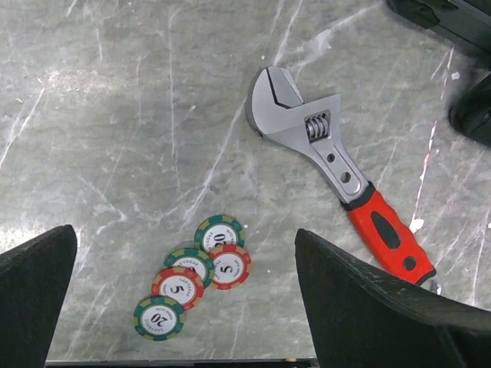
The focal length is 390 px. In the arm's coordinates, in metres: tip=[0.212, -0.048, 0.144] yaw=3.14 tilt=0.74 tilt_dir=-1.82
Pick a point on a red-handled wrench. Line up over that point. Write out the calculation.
Red-handled wrench: at (293, 122)
Spot straight below the gripper: (150, 184)
Gap right in the picture ≈ 0.101 m
Gap up in the picture ≈ 0.045 m
Picture right, in the arm's axes = (cos(yaw), sin(yaw)) = (cos(3.14), sin(3.14)) = (-1.000, 0.002)
Picture up, in the arm's axes = (-sin(yaw), cos(yaw)) = (-0.002, -1.000)
Move = gap right · picture right + gap up · picture up = 0.101 · (-1.000, 0.002) + 0.045 · (-0.002, -1.000) = (-0.101, -0.045) m
Target = tip + move = (0.212, -0.048) + (-0.101, -0.045) = (0.111, -0.093) m
Length of the move = √((-0.101)² + (-0.045)²) = 0.111 m
Already lined up (within 0.02 m)? 0.111 ≥ 0.02, so no
